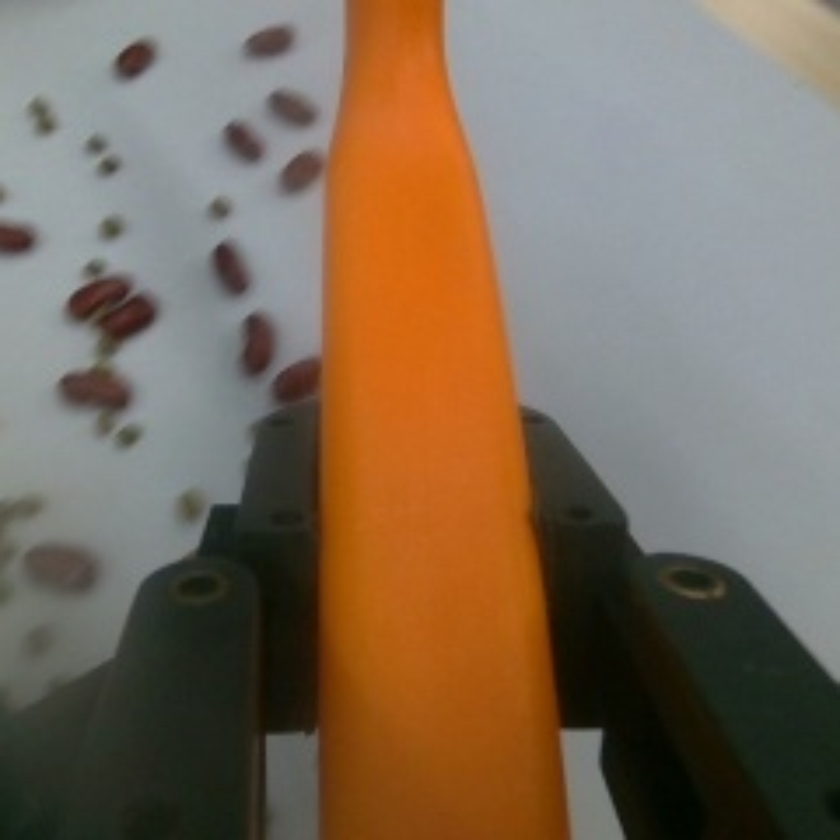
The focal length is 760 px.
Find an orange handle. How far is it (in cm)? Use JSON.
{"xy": [442, 761], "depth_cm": 6.6}
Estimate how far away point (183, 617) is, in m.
0.067
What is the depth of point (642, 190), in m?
0.234
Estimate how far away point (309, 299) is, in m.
0.197
